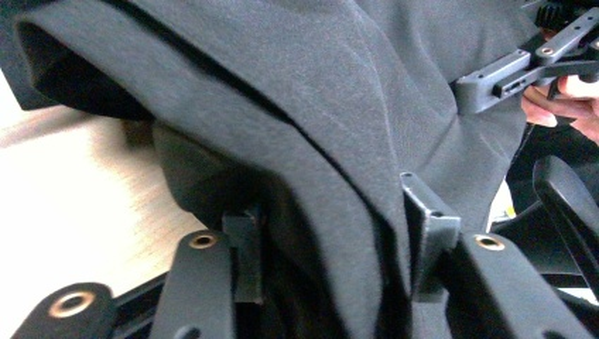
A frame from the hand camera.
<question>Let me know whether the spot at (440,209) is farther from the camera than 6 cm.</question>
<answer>yes</answer>
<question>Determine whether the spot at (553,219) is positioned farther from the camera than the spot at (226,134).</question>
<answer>yes</answer>
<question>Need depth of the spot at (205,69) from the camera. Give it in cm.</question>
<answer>7.0 cm</answer>
